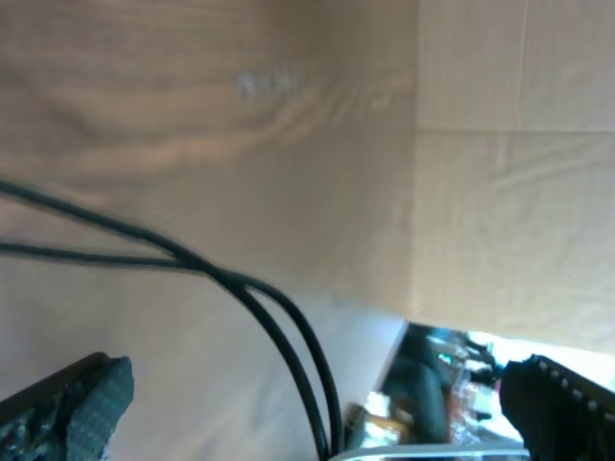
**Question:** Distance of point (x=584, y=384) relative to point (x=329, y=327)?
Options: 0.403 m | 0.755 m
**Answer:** 0.403 m

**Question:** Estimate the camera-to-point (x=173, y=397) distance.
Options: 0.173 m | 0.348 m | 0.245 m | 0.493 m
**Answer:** 0.245 m

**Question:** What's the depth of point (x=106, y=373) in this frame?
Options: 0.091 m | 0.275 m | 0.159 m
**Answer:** 0.091 m

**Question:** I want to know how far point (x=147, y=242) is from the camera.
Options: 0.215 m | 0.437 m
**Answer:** 0.215 m

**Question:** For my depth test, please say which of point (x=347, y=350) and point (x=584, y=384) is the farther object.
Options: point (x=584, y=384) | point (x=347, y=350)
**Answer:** point (x=347, y=350)

